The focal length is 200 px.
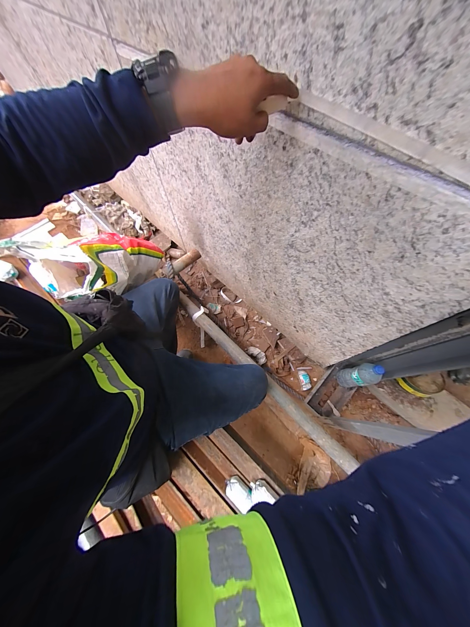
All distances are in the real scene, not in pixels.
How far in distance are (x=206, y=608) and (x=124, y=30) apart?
0.89m

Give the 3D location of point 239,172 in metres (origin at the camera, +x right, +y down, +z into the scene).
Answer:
(0.011, -0.362, 0.509)

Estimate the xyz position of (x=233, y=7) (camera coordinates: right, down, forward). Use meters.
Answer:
(-0.002, -0.459, 0.297)

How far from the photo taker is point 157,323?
63.5 cm

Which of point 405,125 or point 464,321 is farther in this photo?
point 464,321

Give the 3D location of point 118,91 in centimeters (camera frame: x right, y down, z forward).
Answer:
(-13.0, -24.6, 22.0)

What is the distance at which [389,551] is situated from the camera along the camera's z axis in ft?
0.33

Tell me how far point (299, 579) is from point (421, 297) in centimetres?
47.5

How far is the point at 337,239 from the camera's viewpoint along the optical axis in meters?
0.44

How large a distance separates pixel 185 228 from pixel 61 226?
45.62 inches

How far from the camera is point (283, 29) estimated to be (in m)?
0.28

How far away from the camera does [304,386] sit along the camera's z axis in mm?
965

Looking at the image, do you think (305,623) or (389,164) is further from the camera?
(389,164)

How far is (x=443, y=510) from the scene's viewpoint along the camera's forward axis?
112mm

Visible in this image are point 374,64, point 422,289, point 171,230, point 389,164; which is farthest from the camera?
point 171,230

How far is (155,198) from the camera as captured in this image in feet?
3.36

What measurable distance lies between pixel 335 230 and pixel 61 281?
2.444ft

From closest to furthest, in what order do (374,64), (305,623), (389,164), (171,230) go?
1. (305,623)
2. (374,64)
3. (389,164)
4. (171,230)

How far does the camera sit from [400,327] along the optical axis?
47.3 cm

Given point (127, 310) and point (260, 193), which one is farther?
point (260, 193)

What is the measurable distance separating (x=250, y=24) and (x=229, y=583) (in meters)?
0.59

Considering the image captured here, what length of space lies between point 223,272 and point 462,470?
98.7 cm

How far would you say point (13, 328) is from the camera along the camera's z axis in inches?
8.65
